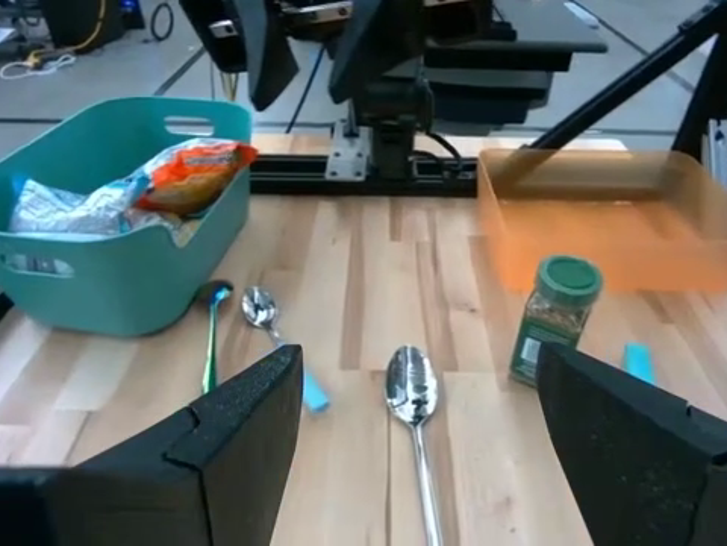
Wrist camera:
Prompt: From the camera, how far is the packets at pixel column 176, row 170 in cm?
Response: 44.8 cm.

Prompt: Which is the more faraway one, point column 15, row 56 or point column 203, row 93?
Response: Point column 15, row 56.

Prompt: Please tell me whether point column 546, row 61 or point column 647, row 203 is farther from the camera.
Response: Point column 546, row 61.

